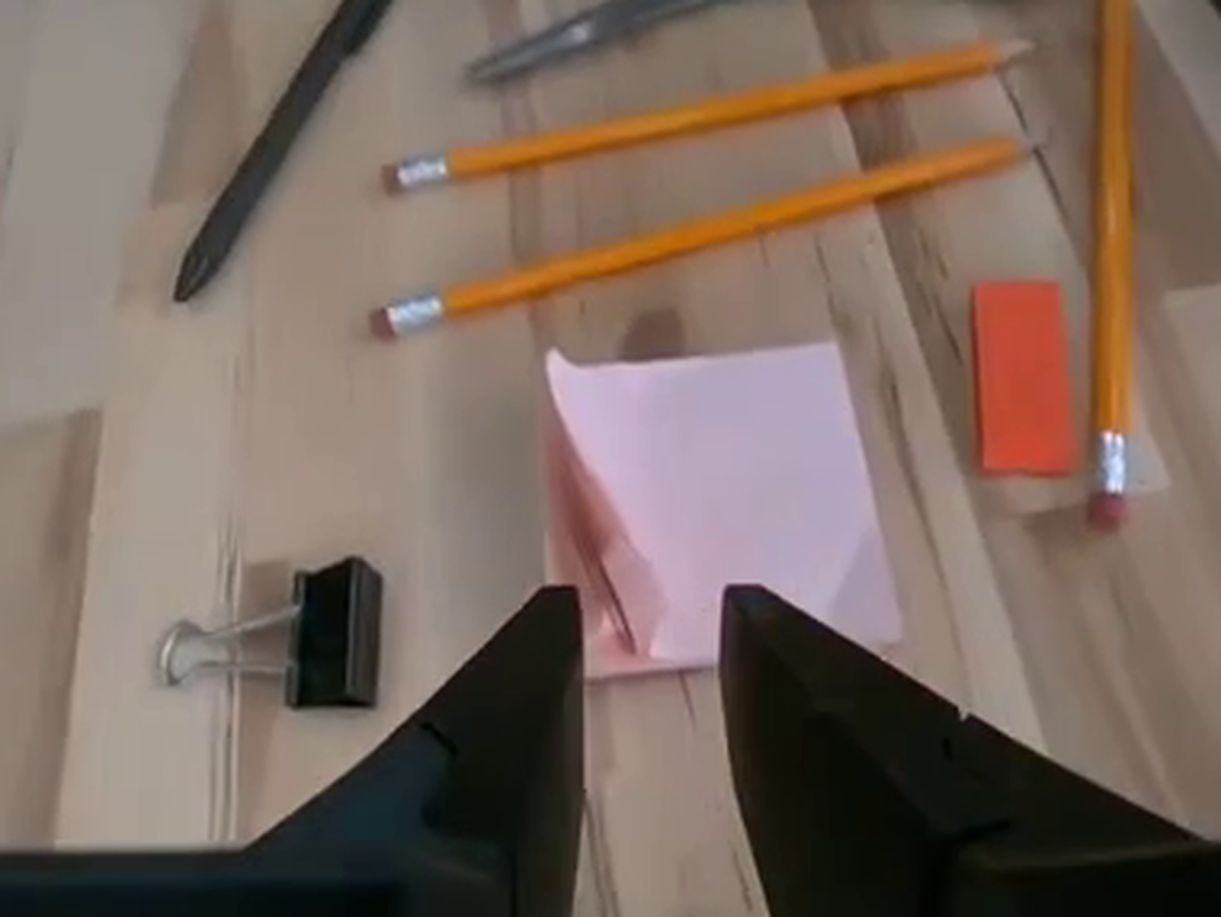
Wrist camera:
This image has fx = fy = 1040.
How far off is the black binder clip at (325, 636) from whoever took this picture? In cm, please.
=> 24.1 cm
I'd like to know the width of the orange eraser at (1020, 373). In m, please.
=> 0.021 m
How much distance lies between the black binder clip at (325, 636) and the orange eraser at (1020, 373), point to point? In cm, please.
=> 17.4 cm
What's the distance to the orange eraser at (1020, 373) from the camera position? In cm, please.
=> 24.5 cm
